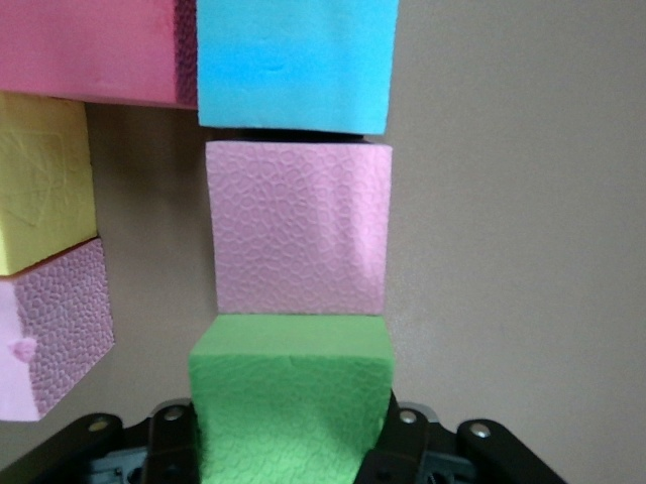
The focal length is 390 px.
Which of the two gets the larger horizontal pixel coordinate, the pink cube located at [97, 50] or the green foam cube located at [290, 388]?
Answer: The green foam cube.
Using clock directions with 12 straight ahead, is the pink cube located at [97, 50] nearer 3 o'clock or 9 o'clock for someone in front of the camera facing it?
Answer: 3 o'clock.
